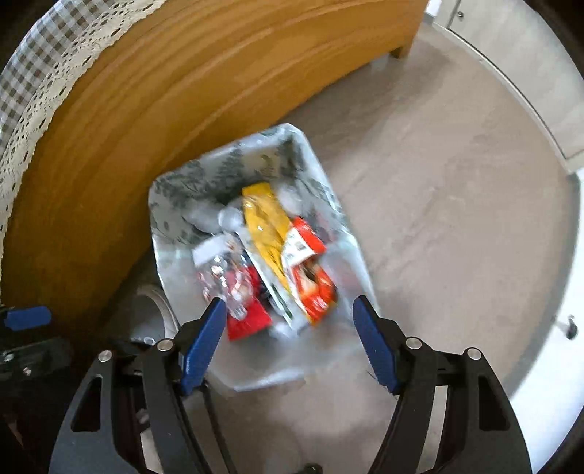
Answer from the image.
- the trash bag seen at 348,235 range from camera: 210 mm
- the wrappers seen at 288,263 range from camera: 306 mm
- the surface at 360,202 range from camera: 411 mm
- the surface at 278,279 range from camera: 316 mm
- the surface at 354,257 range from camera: 210 mm
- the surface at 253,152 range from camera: 249 mm
